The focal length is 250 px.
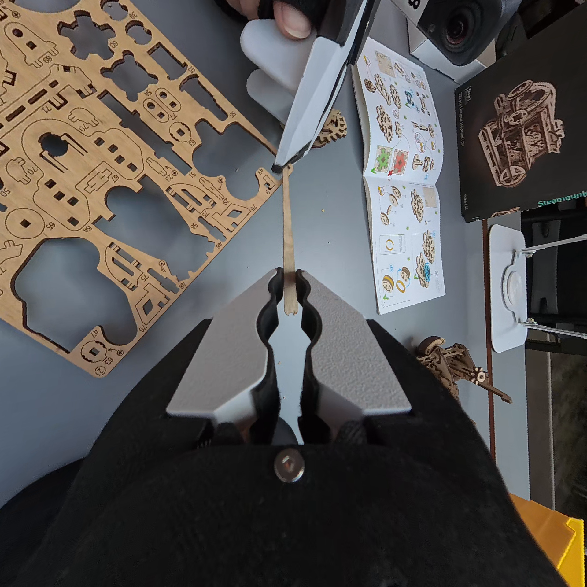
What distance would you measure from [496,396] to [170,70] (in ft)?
2.025

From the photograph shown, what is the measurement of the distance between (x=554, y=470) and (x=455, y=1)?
4.894m

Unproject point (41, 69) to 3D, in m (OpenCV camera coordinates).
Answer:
(-0.118, -0.106, 0.116)

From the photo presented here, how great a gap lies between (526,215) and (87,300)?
1566 millimetres

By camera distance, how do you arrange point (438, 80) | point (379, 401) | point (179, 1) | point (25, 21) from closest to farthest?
point (379, 401)
point (25, 21)
point (179, 1)
point (438, 80)

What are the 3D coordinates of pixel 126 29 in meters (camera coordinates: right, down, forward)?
(-0.086, -0.136, 0.127)

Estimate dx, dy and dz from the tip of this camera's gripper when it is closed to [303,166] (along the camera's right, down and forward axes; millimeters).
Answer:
(10, -103, 73)

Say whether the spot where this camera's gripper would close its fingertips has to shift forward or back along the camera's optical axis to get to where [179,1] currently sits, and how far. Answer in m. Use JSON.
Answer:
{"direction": "forward", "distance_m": 0.019}

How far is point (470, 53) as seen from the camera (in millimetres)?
172

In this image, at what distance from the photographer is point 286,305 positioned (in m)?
0.150

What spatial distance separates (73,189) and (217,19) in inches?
6.91

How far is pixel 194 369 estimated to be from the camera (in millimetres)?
75

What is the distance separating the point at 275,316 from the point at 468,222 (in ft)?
1.381

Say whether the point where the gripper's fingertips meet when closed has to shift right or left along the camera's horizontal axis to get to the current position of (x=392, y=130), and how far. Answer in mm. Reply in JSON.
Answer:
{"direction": "right", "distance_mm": 109}

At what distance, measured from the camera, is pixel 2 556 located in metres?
0.112

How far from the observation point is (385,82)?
0.274 metres

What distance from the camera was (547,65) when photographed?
0.285 meters

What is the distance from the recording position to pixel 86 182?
0.403ft

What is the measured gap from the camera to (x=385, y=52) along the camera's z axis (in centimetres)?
28.5

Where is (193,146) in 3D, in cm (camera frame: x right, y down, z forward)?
(-5.6, -8.2, 13.6)

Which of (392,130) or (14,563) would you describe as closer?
(14,563)

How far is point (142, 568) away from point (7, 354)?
6.02 inches

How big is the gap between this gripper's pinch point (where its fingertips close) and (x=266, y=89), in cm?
13.1

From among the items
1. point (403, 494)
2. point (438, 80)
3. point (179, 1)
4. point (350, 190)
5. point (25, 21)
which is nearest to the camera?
point (403, 494)

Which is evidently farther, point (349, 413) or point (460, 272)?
point (460, 272)

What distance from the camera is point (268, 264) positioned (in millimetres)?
206

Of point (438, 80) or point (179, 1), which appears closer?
point (179, 1)
